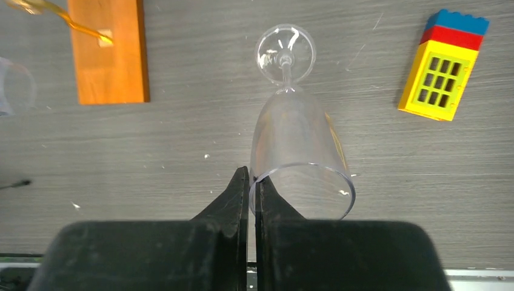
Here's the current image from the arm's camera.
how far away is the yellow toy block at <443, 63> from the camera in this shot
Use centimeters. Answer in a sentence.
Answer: From the lens, the yellow toy block at <443, 63> is about 35.1 cm away.
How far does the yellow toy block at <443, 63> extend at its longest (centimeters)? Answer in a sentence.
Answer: The real-world length of the yellow toy block at <443, 63> comes to approximately 9.9 cm.
